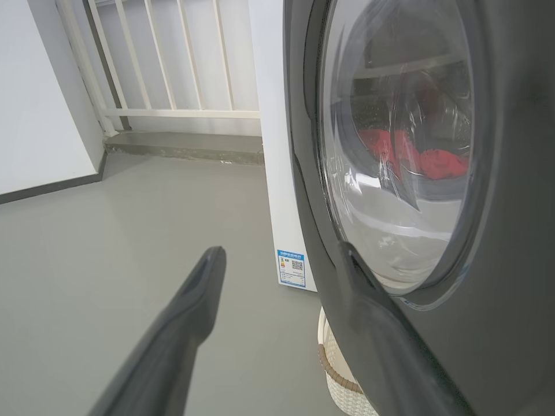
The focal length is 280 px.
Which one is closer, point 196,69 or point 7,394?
point 7,394

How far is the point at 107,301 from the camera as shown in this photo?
70.9 cm

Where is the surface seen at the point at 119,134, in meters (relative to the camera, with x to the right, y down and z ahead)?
(-0.824, -0.380, 1.485)

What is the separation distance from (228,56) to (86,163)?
30.75 inches

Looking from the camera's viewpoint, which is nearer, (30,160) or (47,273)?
(47,273)

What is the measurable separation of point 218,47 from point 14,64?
0.779 m

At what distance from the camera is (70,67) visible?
1.227 metres

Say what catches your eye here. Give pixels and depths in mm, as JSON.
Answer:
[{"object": "blue label", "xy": [291, 269], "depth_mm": 651}]

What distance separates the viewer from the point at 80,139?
122.0 cm

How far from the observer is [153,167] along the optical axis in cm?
137.3

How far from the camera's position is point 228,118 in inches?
50.03

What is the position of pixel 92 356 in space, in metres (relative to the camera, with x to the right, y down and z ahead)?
(-0.378, 0.305, 0.586)

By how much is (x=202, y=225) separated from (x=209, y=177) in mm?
344

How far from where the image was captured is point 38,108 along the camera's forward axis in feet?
3.709

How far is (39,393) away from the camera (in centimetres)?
52.5

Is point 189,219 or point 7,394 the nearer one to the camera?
point 7,394

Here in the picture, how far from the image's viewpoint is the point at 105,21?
1.189 m

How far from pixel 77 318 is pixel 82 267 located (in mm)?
196
